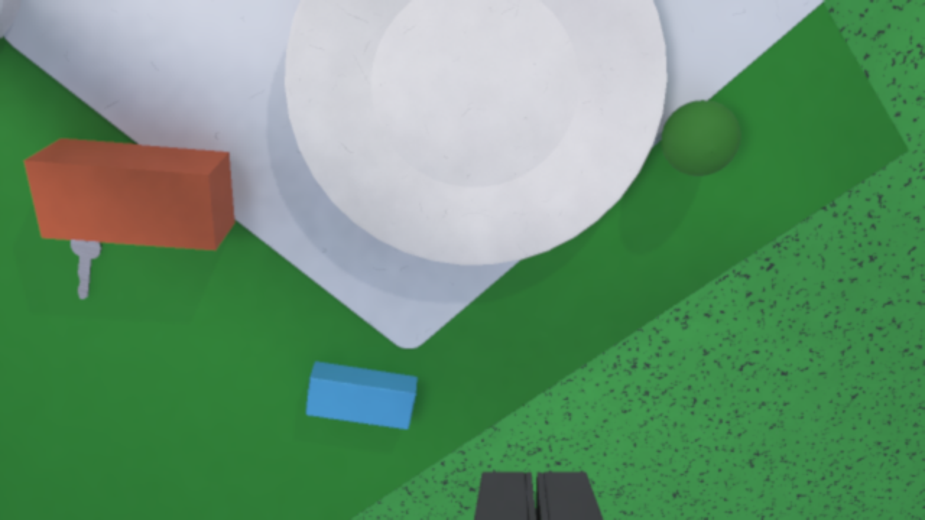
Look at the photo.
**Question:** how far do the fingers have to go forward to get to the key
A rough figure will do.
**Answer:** 288 mm

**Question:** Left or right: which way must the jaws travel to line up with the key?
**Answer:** left

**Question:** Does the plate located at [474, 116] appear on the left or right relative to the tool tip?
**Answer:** left

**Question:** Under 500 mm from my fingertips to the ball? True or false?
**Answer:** true

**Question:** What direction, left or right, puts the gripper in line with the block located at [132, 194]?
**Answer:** left

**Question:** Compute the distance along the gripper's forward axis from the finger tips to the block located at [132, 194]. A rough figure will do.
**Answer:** 252 mm

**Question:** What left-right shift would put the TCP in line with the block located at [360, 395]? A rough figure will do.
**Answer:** left by 92 mm

